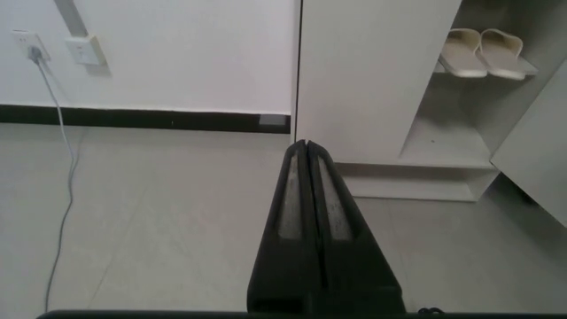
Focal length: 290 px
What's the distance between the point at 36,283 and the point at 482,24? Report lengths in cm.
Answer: Taking depth into account, the point at 36,283 and the point at 482,24 are 106.8 centimetres apart.
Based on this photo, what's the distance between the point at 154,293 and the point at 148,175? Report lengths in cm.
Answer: The point at 148,175 lies at a distance from the point at 154,293 of about 31.3 centimetres.
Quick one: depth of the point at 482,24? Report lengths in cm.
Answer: The distance from the camera to the point at 482,24 is 62.2 centimetres.
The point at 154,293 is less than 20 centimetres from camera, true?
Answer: No.
